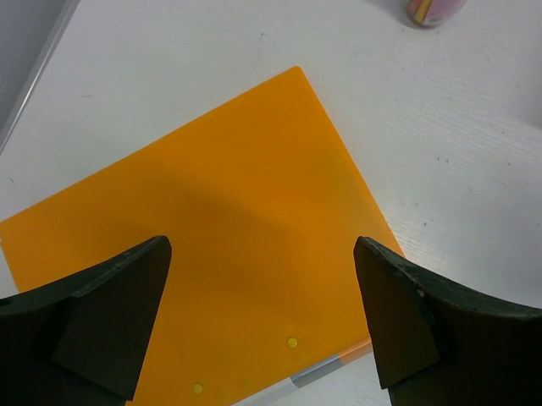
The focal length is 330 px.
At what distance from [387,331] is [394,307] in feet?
0.038

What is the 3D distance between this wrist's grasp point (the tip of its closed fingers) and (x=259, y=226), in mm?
129

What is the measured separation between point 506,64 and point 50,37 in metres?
0.425

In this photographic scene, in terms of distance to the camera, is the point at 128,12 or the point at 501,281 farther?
the point at 128,12

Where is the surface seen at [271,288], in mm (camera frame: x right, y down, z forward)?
(-1, 67, 271)

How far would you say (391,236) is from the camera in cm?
26.8

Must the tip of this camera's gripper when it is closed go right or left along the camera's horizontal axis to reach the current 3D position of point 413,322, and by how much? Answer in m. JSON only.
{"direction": "right", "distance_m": 0.043}

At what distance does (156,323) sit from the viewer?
27.8cm

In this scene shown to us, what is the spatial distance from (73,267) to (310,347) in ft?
0.710

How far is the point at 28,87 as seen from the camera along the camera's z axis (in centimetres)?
31.6

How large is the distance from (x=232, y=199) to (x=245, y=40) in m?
0.150

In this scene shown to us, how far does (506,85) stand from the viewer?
0.942 feet

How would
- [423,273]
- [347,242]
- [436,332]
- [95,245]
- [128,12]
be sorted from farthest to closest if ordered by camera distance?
[128,12], [95,245], [347,242], [423,273], [436,332]

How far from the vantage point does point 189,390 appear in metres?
0.269

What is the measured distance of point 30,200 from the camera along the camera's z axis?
1.002 ft

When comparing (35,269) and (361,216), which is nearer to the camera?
(361,216)

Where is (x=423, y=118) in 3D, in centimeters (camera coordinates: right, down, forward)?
(13.3, -7.8, 28.9)

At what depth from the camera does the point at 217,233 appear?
281mm

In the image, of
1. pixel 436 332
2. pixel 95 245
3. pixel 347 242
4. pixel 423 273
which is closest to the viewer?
pixel 436 332

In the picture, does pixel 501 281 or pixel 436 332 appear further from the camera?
pixel 501 281

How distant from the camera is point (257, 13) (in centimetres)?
30.6

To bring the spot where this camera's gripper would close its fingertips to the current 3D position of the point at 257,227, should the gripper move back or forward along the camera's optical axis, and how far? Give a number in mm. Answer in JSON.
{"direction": "forward", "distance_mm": 129}

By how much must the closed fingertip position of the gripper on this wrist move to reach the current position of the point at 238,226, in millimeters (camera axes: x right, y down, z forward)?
(-23, -1, 130)

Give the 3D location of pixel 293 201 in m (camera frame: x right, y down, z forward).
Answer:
(0.017, -0.005, 0.277)

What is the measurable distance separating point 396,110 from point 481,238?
0.131 metres

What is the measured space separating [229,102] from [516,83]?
0.827ft

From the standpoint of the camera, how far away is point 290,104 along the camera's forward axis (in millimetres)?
287
